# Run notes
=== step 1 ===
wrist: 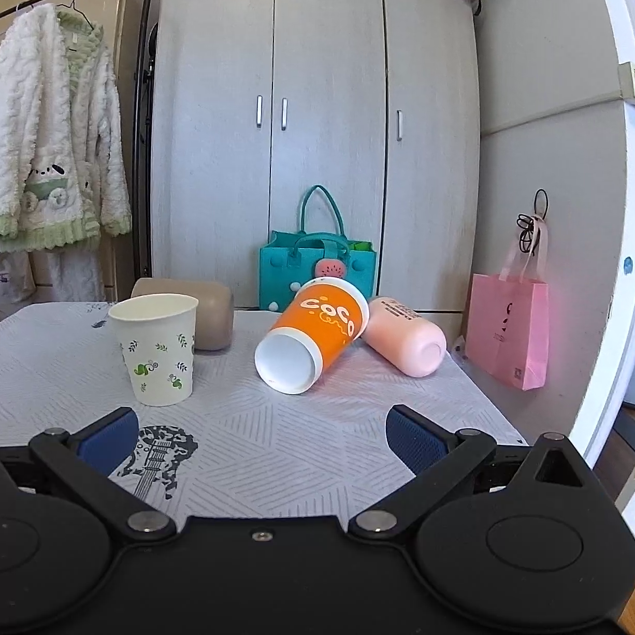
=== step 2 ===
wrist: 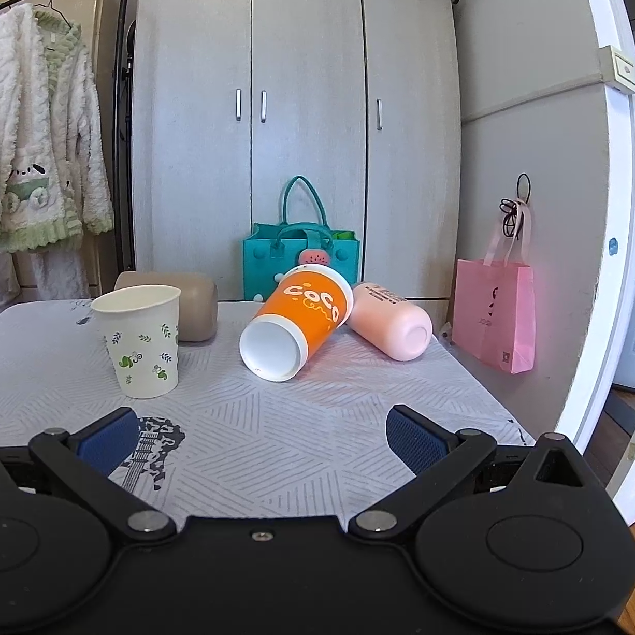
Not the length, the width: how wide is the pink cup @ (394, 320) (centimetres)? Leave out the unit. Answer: 5.6
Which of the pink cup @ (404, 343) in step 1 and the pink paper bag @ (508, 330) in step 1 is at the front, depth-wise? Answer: pink cup
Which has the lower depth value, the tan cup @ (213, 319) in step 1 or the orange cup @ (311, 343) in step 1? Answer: orange cup
